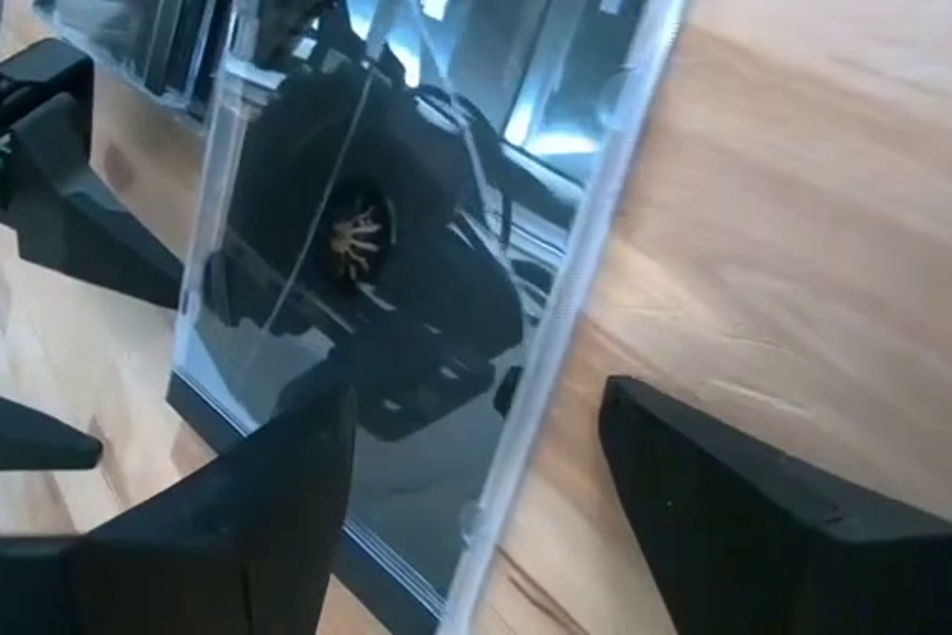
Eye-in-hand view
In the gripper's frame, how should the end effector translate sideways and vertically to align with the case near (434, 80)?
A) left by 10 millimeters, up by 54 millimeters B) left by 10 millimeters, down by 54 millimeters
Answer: A) left by 10 millimeters, up by 54 millimeters
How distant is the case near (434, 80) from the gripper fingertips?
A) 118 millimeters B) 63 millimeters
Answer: B) 63 millimeters
